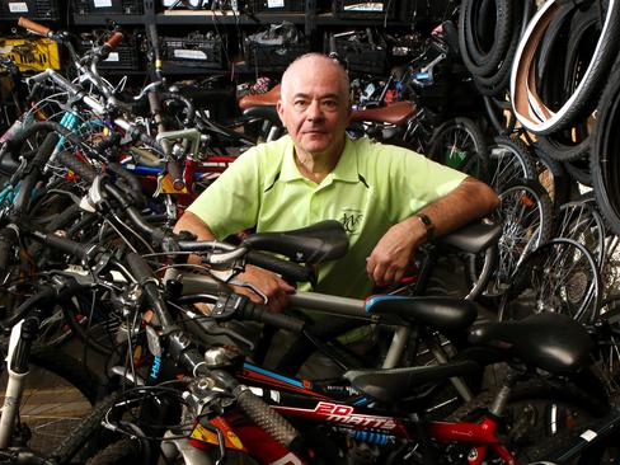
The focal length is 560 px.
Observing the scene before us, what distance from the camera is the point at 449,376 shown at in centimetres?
130

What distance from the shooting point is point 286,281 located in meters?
1.53

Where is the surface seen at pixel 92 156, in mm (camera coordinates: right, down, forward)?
(-1088, -378, 2845)

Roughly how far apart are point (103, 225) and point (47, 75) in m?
1.68

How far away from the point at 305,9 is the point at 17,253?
148 inches

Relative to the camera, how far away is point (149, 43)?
532 cm

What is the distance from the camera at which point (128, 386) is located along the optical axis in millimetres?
1396

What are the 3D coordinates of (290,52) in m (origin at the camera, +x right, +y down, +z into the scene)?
(-0.18, -1.64, 5.12)

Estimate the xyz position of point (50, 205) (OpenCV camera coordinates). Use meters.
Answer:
(-1.44, -0.15, 3.17)

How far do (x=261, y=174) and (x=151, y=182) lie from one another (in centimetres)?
142

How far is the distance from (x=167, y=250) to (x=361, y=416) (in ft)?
2.01

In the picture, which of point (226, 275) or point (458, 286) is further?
point (458, 286)

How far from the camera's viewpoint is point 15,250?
2.29 meters

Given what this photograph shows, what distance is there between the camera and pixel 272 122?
3600 millimetres

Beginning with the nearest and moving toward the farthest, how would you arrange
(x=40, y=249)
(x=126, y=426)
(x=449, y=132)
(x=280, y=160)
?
(x=126, y=426)
(x=280, y=160)
(x=40, y=249)
(x=449, y=132)

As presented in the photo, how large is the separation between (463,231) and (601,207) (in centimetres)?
110

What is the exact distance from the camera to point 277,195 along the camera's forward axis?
196 cm

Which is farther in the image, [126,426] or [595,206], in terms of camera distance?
[595,206]

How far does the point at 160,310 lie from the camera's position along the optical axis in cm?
114

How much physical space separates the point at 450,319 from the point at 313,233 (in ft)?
1.22

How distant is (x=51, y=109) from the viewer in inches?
197

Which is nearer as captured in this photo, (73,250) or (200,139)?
(73,250)

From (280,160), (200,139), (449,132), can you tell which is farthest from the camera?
(449,132)
